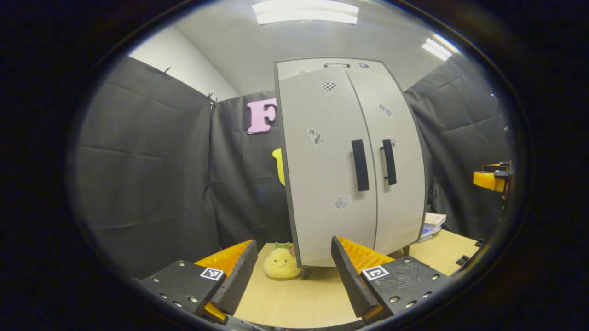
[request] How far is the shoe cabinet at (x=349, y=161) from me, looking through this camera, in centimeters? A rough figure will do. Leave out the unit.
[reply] 44
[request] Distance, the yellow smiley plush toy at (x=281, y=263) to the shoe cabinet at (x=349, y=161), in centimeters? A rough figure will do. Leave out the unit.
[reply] 62
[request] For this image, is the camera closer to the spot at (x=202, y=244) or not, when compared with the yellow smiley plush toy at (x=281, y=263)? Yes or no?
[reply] No
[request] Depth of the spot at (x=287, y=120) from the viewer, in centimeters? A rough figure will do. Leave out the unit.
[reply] 52
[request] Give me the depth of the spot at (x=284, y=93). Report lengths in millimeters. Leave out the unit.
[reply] 537
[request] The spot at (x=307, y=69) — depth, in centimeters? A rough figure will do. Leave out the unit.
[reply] 54
